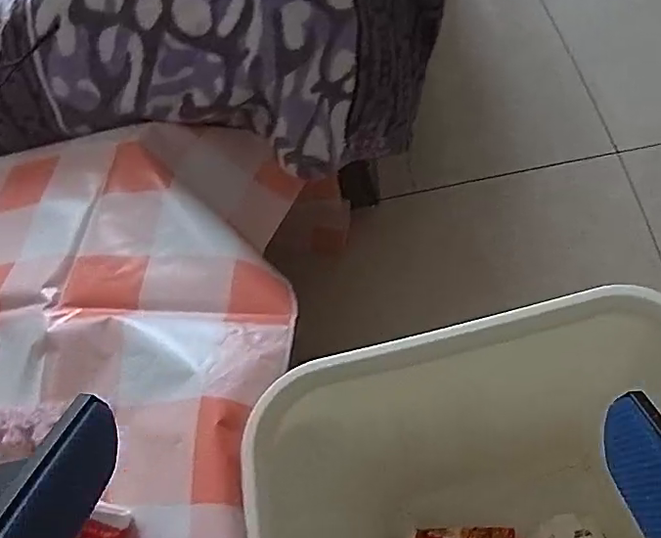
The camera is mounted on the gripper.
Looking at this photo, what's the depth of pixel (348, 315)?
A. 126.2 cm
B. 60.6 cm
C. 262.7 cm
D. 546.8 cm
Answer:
B
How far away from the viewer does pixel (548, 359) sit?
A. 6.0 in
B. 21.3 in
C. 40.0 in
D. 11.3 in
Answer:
D
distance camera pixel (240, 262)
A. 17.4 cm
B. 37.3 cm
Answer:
B
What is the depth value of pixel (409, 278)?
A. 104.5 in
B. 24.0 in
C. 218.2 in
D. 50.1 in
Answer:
B
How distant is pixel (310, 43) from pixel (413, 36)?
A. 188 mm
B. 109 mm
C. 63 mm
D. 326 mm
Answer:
B
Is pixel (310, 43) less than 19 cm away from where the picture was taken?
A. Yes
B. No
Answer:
B
